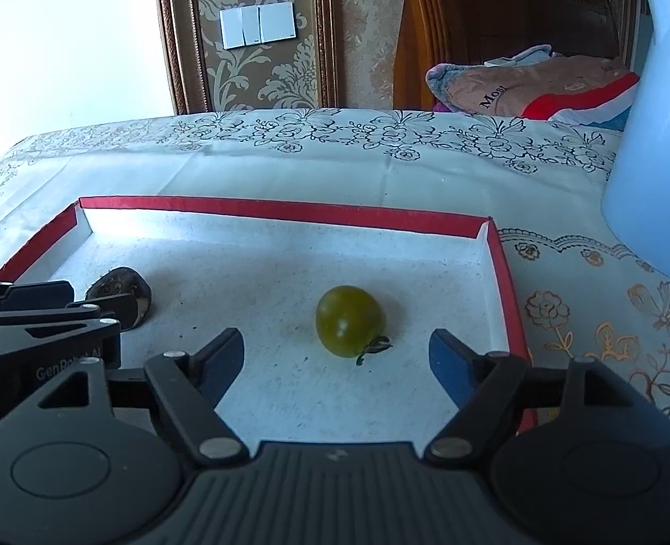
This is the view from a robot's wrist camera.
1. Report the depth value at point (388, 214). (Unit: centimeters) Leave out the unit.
23.8
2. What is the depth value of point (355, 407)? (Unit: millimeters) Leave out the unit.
174
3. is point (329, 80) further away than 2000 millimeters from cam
No
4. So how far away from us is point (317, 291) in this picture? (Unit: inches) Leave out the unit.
9.1
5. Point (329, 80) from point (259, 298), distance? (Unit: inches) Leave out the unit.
33.4
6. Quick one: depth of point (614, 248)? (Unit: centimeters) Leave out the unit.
24.8
